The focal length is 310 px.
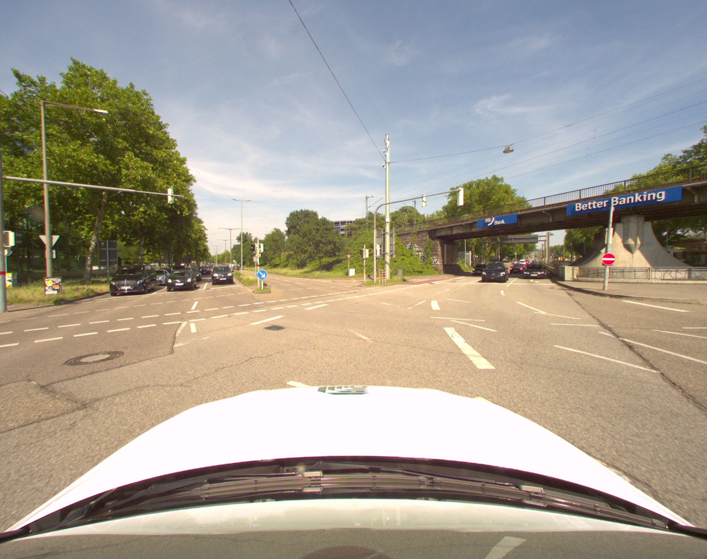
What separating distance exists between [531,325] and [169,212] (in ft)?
125

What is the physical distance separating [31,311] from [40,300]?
2.49 m

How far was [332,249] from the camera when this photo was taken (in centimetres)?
4539

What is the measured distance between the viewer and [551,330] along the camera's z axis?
7289 mm

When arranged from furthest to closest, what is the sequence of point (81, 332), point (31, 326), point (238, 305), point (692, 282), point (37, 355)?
1. point (692, 282)
2. point (238, 305)
3. point (31, 326)
4. point (81, 332)
5. point (37, 355)

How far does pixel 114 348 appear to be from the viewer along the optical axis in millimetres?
6123

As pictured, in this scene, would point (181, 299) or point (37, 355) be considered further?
point (181, 299)

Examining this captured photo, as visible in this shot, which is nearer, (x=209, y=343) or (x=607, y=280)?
(x=209, y=343)

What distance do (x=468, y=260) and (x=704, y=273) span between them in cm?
4165

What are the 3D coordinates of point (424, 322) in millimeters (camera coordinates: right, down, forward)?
(1871, 1126, 8311)

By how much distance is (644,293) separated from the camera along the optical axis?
46.0ft

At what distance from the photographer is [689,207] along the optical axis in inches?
917

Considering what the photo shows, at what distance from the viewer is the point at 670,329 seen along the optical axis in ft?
24.2

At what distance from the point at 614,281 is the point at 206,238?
53103mm

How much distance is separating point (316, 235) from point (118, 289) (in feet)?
90.3

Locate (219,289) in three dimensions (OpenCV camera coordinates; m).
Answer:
(-9.58, 0.68, 21.31)

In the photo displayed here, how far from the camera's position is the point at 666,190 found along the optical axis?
20.7 m

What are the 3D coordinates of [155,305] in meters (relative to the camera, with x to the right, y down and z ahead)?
(-8.96, 1.15, 13.35)

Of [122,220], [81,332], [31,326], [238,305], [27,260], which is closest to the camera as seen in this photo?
[81,332]

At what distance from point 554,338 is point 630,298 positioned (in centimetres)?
1054

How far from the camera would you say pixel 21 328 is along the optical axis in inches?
337

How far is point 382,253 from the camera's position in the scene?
93.0 feet

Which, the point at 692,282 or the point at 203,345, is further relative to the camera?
the point at 692,282
